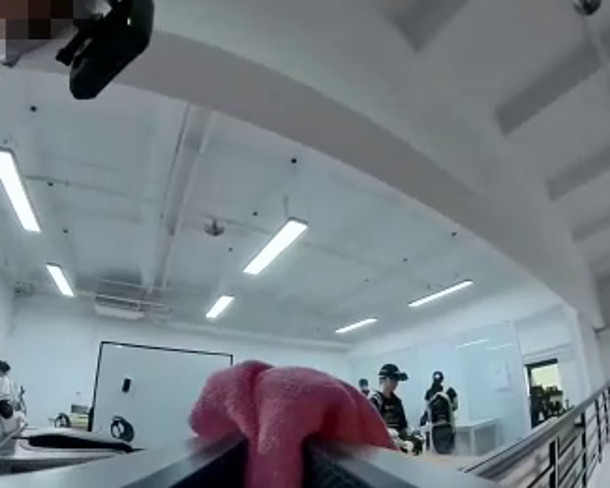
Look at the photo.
less depth (the surface at <451, 92> vs the surface at <76, 385>) - The surface at <451, 92>
the surface at <428, 228> z distance from camera - 13 feet
viewer distance to the surface at <117, 323> - 15 feet
measured depth of the surface at <432, 363> - 16 feet
more distant: the surface at <455, 308> or the surface at <316, 203> - The surface at <455, 308>
